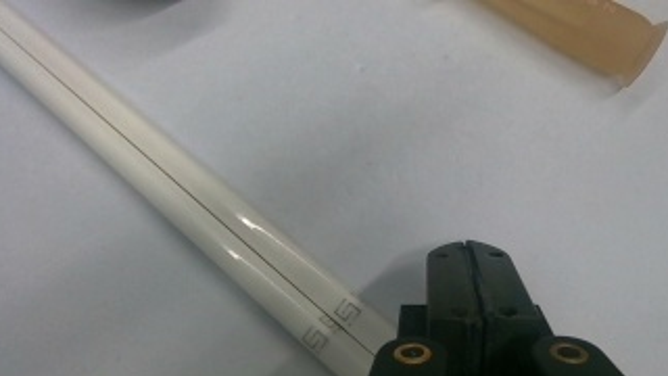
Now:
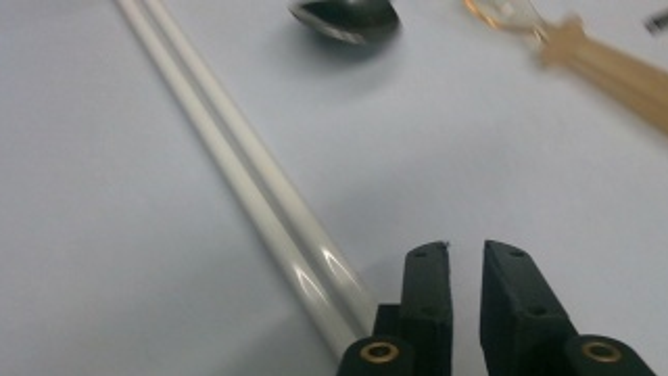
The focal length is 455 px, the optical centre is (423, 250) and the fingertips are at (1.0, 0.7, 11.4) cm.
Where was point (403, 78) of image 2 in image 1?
[233, 14]
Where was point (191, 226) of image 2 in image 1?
out of view
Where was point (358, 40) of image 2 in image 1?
out of view
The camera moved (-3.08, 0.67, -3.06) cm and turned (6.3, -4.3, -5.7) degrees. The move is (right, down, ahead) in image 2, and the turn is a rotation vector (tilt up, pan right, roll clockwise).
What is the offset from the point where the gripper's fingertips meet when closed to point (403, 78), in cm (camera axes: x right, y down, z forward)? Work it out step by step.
In image 1: (233, 14)
Lens distortion: small
Without the rotation = (233, 14) rotated by (-6.3, 4.3, 5.7) degrees = (300, 65)
Parallax in x = 300 - 403 = -103 px
Pixels from centre = 300 - 423 = -123 px
Depth = (focal length * move right - pixels from centre * move ahead) / parallax = (455 * (-3.08) - (-123) * (-3.06)) / (-103) = (-1401.4 - 376.38) / (-103) = -1777.78 / (-103) = 17.3 cm
Right of the camera = (x - centre x) * depth / focal length = (403 - 423) * 17.3 / 455 = -0.8 cm
Down from the camera = (y - centre y) * depth / focal length = (78 - 250) * 17.3 / 455 = -6.5 cm
Offset = (right, down, depth) - fingertips = (-0.8, -6.5, 17.3) - (1.0, 0.7, 11.4) = (-1.8, -7.2, 5.9) cm
Would the fingertips close on that exact spot? no
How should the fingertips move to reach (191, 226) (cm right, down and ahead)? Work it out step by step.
In image 1: out of view, so can't triangulate
Estimated depth: about 13.5 cm
Right of the camera = (x - centre x) * depth / focal length = (191 - 423) * 13.5 / 455 = -6.9 cm
Down from the camera = (y - centre y) * depth / focal length = (226 - 250) * 13.5 / 455 = -0.7 cm
Offset = (right, down, depth) - fingertips = (-6.9, -0.7, 13.5) - (1.0, 0.7, 11.4) = (-7.9, -1.4, 2.1) cm
Would the fingertips close on that exact spot? no
